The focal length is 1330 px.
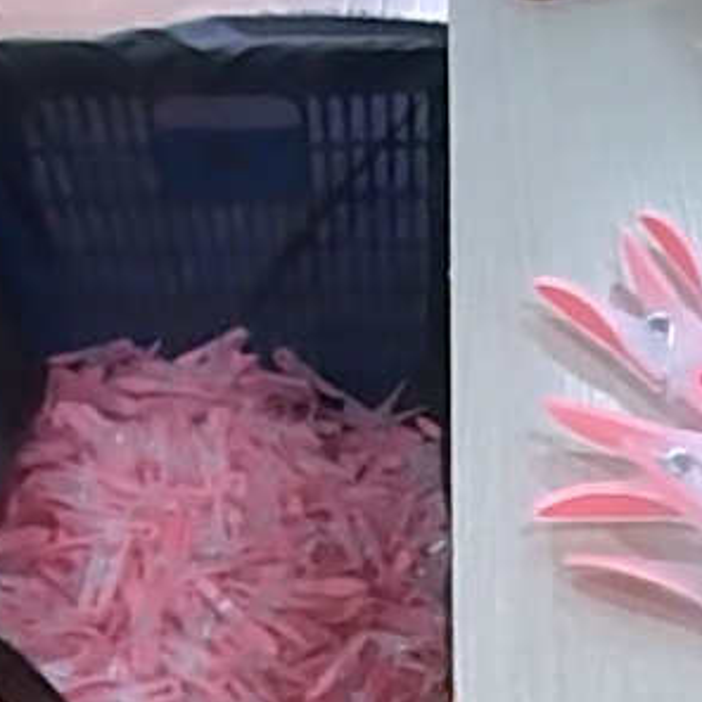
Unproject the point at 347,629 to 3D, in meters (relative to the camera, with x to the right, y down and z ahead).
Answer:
(-0.002, 0.203, 0.972)

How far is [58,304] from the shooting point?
126.2cm

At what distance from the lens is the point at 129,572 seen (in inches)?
38.88

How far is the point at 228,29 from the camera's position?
1099mm

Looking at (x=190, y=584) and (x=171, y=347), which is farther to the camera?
(x=171, y=347)

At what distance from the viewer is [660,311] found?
1.222 feet

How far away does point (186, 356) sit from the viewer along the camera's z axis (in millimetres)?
1263

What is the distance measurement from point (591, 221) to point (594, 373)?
0.061 m

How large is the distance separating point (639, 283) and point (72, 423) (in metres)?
0.789

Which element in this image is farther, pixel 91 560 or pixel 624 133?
pixel 91 560

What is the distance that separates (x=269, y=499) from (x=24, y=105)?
15.16 inches

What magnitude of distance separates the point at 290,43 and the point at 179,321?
310 mm

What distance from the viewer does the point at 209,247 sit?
1.220 meters

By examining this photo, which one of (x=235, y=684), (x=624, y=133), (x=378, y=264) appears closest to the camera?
(x=624, y=133)

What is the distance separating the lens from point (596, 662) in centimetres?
31.0

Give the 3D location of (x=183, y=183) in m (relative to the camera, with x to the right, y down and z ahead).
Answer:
(-0.143, -0.145, 1.177)

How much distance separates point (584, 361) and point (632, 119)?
114 millimetres

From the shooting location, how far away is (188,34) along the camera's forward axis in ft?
3.602

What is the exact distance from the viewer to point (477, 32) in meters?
0.502

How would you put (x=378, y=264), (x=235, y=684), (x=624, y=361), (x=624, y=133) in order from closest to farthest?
(x=624, y=361) → (x=624, y=133) → (x=235, y=684) → (x=378, y=264)

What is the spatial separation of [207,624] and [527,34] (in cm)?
58.4

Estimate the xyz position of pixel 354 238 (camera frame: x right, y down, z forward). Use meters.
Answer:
(0.004, -0.103, 1.219)
